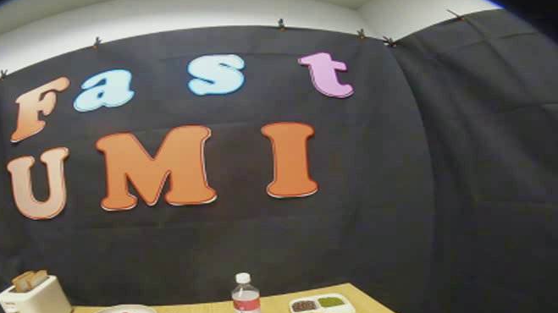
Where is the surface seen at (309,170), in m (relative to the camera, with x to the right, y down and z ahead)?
(0.091, 0.045, 0.828)

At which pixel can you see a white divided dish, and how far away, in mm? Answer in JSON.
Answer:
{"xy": [323, 307], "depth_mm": 568}

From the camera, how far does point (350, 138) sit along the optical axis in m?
0.882

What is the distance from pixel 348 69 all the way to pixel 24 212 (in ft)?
4.133

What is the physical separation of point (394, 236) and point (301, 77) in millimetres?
666

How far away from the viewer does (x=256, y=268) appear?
734mm

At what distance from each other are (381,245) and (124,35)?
1249 millimetres

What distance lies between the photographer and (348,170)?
85.7cm

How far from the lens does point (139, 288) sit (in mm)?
653

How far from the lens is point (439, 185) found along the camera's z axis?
0.865 meters

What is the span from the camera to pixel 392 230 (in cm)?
83.7

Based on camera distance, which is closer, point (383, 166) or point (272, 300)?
point (272, 300)

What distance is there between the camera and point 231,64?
855 millimetres

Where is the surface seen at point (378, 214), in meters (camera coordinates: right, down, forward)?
(0.324, 0.196, 0.839)

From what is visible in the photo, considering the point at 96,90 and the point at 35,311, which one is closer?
the point at 35,311

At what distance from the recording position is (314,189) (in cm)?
81.9

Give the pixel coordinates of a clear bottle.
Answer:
(245, 304)

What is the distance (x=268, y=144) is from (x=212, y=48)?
42.9 cm

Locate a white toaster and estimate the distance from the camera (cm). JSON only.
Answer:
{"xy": [35, 304], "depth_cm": 36.9}
